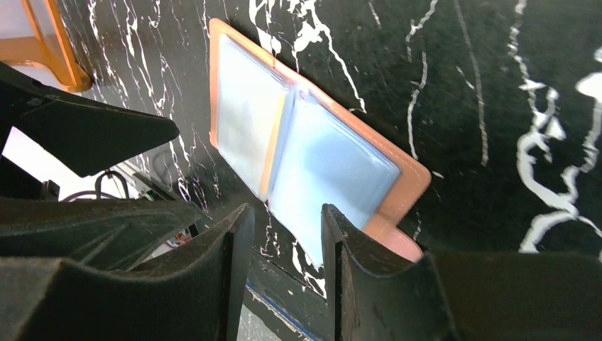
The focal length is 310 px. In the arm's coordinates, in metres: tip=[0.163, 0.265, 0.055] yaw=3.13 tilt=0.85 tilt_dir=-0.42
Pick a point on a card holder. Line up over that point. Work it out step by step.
Card holder: at (308, 156)
Going straight down, the gripper lands at: (329, 183)
Offset right in the picture: about -0.015 m
Offset up in the picture: about 0.011 m
Picture right, in the arm's axes = (cos(yaw), sin(yaw)) = (cos(3.13), sin(3.13)) = (-1.000, 0.012)
Picture up, in the arm's axes = (-sin(yaw), cos(yaw)) = (-0.012, -1.000)
Move = offset right * picture right + offset up * picture up = -0.015 * (-1.000, 0.012) + 0.011 * (-0.012, -1.000) = (0.015, -0.011) m
New position = tip + move = (0.163, 0.265) + (0.015, -0.011) = (0.178, 0.254) m
Distance to move = sqrt(0.015^2 + (-0.011)^2) = 0.019 m
Already lined up (within 0.02 m)? 0.019 < 0.02, so yes
